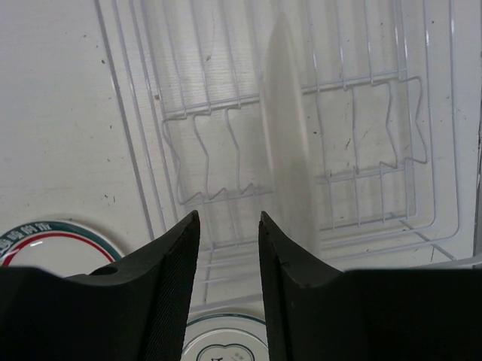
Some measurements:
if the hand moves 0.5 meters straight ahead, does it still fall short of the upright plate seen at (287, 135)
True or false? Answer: false
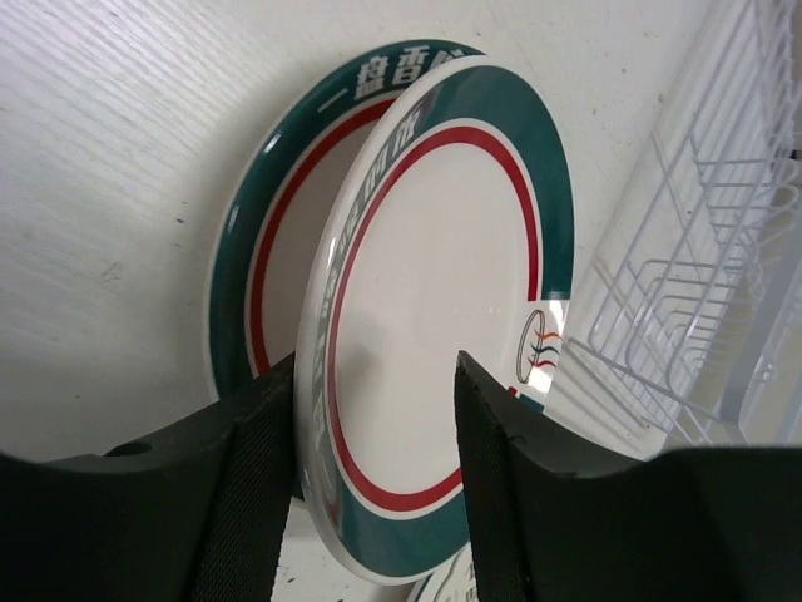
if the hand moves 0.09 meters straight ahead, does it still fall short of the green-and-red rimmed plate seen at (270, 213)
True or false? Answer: false
